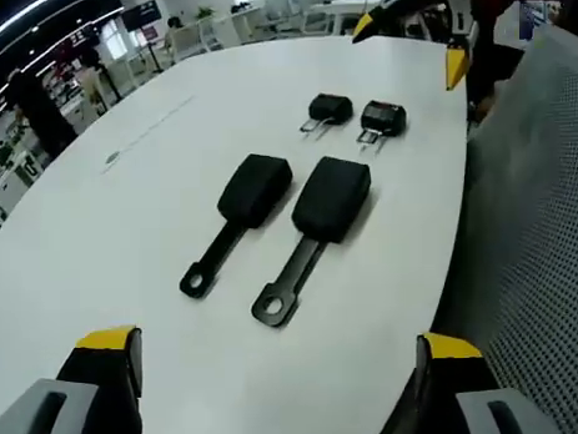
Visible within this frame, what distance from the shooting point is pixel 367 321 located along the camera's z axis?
178 mm

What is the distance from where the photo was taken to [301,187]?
0.915 feet

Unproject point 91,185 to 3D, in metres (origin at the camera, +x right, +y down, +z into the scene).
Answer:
(-0.387, -0.059, 0.411)

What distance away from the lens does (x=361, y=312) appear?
0.602ft

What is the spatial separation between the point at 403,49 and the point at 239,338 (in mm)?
694

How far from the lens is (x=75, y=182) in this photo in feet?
1.458

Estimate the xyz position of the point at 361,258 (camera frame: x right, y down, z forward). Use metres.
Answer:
(0.060, 0.035, 0.212)

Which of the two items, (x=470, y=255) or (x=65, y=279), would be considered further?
(x=65, y=279)

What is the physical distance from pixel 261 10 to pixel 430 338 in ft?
13.360

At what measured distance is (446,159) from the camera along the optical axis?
0.851 ft

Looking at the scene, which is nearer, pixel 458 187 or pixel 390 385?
pixel 390 385

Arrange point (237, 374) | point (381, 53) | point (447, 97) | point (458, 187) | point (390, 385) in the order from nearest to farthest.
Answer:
point (390, 385) < point (237, 374) < point (458, 187) < point (447, 97) < point (381, 53)

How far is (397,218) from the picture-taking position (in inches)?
8.97

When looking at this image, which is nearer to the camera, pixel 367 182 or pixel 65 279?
pixel 367 182

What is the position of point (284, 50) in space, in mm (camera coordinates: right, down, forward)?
(-9, -485, 660)

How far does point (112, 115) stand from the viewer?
69.6 cm

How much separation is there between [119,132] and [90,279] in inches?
18.10

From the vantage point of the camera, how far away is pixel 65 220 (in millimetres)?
360

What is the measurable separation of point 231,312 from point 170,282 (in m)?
0.076

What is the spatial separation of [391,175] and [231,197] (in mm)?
168

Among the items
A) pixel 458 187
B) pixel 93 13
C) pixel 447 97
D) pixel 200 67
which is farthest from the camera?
pixel 93 13

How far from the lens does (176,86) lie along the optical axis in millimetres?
668

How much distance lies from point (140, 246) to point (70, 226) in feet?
0.702
